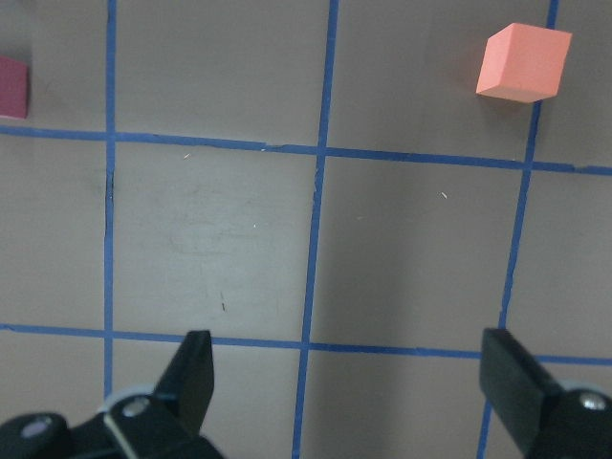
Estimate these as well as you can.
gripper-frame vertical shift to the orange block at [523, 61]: 14.1 cm up
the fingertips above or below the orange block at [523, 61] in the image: below
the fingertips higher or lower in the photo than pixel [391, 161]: lower
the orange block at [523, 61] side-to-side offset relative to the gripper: 18.8 cm to the right
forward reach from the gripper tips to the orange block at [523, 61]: 32.2 cm
